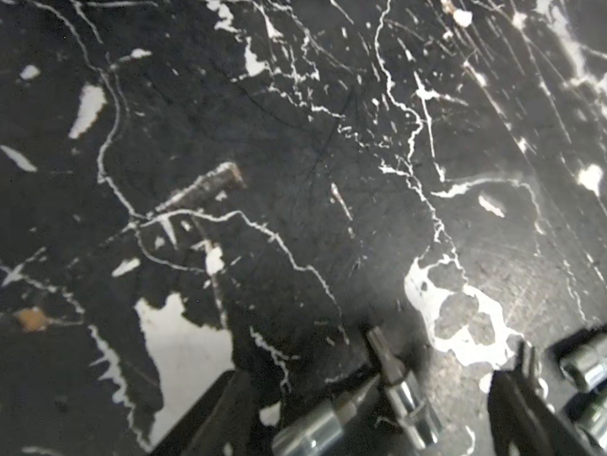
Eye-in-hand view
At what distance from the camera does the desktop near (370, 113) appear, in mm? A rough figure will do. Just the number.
118
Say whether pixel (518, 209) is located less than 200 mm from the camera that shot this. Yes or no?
Yes
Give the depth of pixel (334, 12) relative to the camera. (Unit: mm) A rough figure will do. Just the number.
118
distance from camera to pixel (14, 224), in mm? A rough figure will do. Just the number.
115
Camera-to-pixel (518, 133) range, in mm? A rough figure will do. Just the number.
120
